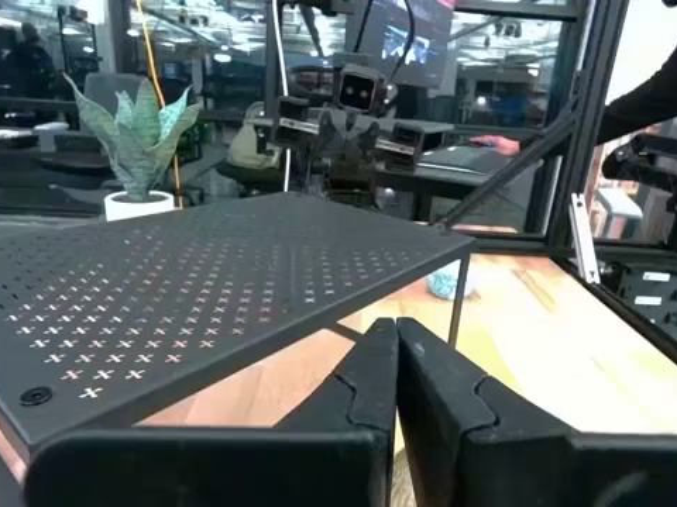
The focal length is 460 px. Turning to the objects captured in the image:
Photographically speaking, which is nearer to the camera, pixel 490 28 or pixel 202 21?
pixel 202 21

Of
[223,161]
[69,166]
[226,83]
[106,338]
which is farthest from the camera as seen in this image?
[226,83]

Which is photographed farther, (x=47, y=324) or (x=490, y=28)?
(x=490, y=28)

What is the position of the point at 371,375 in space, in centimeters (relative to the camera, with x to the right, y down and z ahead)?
(0.5, 2.0, 7.3)

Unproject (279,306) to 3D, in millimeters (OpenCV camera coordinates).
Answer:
(-30, 27, 236)

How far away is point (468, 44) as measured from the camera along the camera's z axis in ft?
10.336

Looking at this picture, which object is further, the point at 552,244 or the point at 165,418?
the point at 552,244

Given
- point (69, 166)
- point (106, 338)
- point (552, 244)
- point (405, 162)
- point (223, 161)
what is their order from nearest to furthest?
1. point (106, 338)
2. point (405, 162)
3. point (552, 244)
4. point (69, 166)
5. point (223, 161)

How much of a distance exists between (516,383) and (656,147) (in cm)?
68.7

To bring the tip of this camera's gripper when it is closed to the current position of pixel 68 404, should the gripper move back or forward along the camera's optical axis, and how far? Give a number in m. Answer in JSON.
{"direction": "forward", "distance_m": 0.046}

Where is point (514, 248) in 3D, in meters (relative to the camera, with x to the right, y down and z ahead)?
(0.299, -0.008, 0.768)

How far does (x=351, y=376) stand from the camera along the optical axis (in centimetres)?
7.3

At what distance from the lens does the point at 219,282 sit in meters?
0.262

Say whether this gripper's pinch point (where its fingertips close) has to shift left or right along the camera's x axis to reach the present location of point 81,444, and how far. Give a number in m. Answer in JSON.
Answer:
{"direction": "left", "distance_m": 0.033}

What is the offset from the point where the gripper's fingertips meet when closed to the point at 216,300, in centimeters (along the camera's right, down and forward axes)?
(-7.6, 0.5, 13.1)

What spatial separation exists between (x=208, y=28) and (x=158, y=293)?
3074 mm

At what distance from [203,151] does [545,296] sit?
2.829m

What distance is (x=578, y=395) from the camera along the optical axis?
402 mm

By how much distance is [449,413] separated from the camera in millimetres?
64

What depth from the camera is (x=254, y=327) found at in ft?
0.702

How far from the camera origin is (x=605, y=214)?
56.60 inches

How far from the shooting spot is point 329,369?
42.1 centimetres

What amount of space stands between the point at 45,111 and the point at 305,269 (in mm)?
3205

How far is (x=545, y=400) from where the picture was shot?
0.392 metres

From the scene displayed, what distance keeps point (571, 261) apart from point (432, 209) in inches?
15.48

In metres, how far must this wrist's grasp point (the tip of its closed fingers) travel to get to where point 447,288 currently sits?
0.504

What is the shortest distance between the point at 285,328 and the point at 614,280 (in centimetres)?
74.9
